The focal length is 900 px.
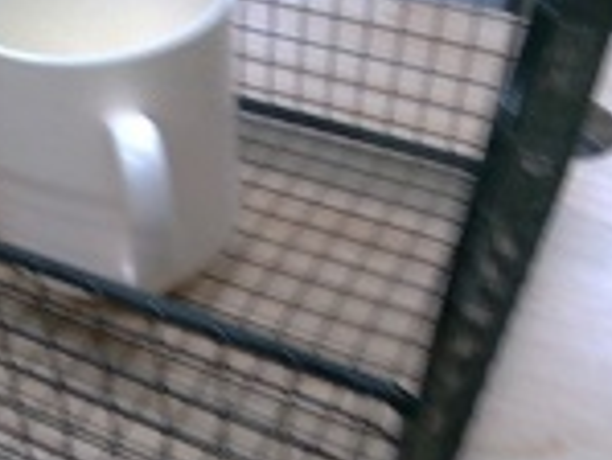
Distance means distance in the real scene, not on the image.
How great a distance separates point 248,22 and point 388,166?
128mm

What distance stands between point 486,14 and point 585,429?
24.7cm

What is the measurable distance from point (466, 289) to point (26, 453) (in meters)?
0.16

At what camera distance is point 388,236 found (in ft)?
1.07

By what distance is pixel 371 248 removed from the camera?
32.2 centimetres

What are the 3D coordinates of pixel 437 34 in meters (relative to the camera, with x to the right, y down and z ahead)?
(0.059, -0.090, 0.440)

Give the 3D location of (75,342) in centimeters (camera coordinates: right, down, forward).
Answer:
(-7.5, 3.7, 28.3)

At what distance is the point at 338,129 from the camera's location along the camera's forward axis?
0.37 m

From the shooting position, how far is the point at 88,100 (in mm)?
232

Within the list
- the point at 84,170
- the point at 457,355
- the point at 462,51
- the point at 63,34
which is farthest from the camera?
the point at 462,51

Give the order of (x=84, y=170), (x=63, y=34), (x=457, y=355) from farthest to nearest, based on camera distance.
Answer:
(x=63, y=34), (x=84, y=170), (x=457, y=355)

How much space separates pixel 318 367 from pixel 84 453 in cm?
13.1

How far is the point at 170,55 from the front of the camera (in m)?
0.24

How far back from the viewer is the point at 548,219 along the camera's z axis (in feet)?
1.10

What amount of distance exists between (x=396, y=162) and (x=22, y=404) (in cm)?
17.5

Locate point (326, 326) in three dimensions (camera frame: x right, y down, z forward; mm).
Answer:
(6, 32, 292)

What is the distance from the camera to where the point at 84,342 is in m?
0.28

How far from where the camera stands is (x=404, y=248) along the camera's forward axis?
0.32 meters

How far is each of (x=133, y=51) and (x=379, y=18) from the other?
0.788 feet

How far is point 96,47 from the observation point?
0.30 meters

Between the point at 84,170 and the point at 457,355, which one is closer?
the point at 457,355

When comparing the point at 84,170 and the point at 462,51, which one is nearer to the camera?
the point at 84,170

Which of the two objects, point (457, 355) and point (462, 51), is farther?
point (462, 51)
